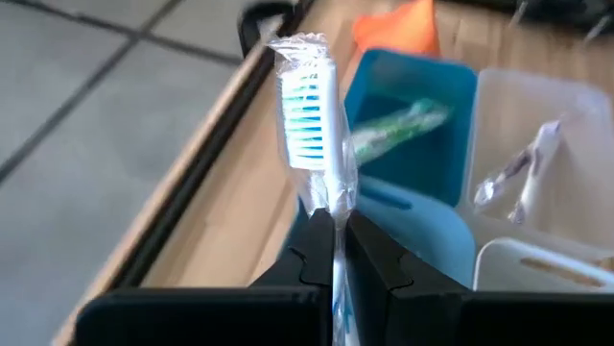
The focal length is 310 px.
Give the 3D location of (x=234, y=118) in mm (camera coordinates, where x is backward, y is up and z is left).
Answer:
(-384, 70, 92)

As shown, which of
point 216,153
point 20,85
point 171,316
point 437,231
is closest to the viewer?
point 171,316

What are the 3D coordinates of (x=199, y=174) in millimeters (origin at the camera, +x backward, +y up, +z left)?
(-344, 1, 122)

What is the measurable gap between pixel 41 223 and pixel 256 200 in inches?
54.12

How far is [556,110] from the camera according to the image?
13.59 inches

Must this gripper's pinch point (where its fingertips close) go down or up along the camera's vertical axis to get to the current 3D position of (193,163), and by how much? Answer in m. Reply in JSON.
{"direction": "up", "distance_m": 0.032}

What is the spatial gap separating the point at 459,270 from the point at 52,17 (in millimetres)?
2593

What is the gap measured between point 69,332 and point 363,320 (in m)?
0.30

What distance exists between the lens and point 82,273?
1151 mm

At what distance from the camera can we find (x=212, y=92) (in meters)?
1.56

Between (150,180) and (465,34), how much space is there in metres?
1.29

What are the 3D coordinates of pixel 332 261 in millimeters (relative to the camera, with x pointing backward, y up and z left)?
(-70, -19, -5)

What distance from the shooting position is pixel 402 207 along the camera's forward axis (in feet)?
0.88

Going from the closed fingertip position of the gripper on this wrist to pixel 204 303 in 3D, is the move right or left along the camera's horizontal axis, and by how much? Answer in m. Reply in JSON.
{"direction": "left", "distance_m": 0.022}

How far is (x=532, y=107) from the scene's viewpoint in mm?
356

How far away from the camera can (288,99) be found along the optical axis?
0.10m

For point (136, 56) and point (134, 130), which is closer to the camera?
point (134, 130)

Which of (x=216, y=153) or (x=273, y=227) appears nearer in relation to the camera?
(x=273, y=227)

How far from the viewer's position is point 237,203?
33.7 centimetres

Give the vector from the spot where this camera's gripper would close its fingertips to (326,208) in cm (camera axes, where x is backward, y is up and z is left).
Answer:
(0.6, 0.8, 0.4)

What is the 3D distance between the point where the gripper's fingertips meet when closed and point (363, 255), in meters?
0.04

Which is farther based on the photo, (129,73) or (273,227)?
(129,73)

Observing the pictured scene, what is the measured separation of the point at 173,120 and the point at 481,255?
59.74 inches

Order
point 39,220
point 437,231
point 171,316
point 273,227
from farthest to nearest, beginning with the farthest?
1. point 39,220
2. point 273,227
3. point 437,231
4. point 171,316

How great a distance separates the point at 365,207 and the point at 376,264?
0.731 feet

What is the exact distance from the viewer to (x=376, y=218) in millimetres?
294

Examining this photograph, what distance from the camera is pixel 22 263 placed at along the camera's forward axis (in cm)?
115.7
